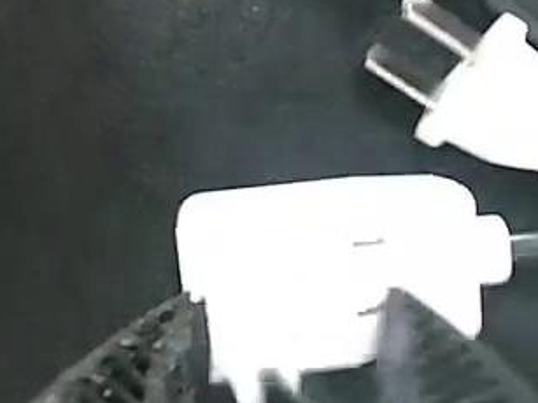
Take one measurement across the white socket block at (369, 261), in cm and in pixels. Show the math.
Physical size ≈ 5.1 cm
Opposite edges: (205, 313), (502, 220)
Apparent size = √((502 − 205)² + (313 − 220)²) = 311 px
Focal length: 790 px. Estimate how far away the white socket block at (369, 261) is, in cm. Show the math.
Depth = focal length × physical size ÷ apparent size = 790 × 5.1 ÷ 311 = 13.0 cm
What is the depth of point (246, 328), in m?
0.128
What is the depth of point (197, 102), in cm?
14.4
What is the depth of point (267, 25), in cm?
14.5
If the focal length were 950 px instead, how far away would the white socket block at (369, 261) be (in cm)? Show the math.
Depth = focal length × physical size ÷ apparent size = 950 × 5.1 ÷ 311 = 15.6 cm
